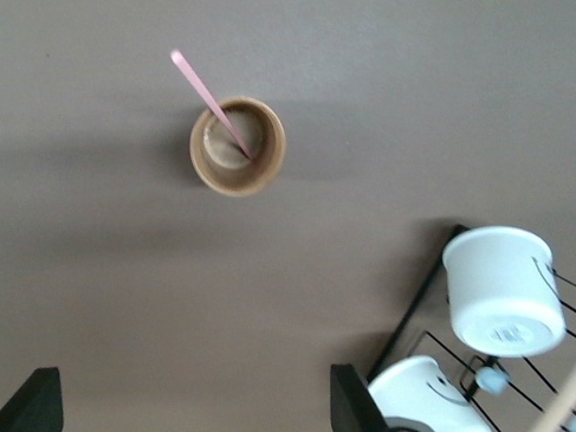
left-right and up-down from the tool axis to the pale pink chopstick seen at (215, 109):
0.003 m to the right, then 0.113 m up
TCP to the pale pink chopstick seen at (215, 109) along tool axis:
0.222 m
